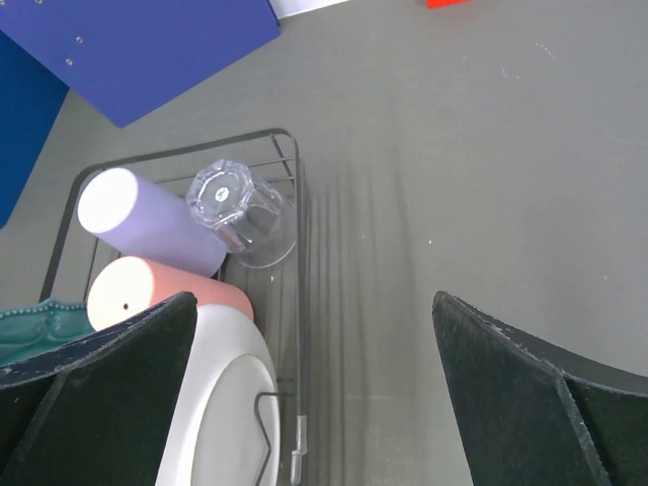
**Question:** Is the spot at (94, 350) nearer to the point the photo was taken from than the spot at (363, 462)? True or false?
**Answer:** True

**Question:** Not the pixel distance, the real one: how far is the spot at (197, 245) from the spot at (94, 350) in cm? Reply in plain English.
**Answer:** About 31.5cm apart.

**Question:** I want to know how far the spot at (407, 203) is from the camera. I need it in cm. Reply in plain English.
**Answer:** I'd estimate 41.3cm.

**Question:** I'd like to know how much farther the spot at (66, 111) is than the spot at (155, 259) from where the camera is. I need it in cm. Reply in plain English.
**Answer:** 29.7cm, approximately.

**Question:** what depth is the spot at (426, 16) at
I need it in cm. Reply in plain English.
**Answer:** Approximately 50.0cm.

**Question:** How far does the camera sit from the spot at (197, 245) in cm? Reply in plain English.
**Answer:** 39.3cm.

